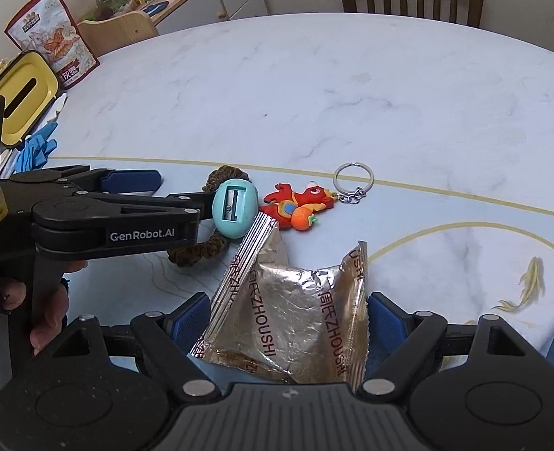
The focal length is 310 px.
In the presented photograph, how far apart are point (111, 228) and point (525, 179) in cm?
27.6

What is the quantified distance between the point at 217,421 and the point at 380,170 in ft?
0.67

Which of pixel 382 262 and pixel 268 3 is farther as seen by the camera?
pixel 268 3

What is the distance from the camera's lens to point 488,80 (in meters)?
0.24

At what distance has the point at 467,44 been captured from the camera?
276 mm

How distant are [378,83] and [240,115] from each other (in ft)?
0.46

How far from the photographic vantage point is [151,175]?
25.2 cm

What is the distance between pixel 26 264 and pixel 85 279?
5.12 inches

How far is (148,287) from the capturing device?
0.703 feet

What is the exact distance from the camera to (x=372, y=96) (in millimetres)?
258

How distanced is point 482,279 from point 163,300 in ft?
0.71

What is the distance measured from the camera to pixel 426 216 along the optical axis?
189 millimetres

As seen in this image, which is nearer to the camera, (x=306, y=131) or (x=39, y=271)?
(x=39, y=271)

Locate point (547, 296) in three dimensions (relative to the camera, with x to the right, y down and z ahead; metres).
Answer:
(0.176, 0.047, 0.138)

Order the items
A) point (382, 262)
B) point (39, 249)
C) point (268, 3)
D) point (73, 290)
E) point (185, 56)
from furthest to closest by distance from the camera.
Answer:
1. point (268, 3)
2. point (185, 56)
3. point (73, 290)
4. point (382, 262)
5. point (39, 249)

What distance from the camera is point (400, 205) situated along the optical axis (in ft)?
0.65

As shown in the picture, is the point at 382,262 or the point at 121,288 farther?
the point at 121,288

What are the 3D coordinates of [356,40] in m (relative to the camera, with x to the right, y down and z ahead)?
(0.094, -0.223, 0.314)

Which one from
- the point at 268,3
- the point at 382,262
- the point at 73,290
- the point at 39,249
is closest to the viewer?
the point at 39,249

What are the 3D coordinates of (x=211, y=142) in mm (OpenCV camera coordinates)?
(-62, -78, 276)

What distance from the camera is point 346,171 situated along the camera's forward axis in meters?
0.22

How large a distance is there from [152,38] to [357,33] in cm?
41.4

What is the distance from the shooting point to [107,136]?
1.120 feet
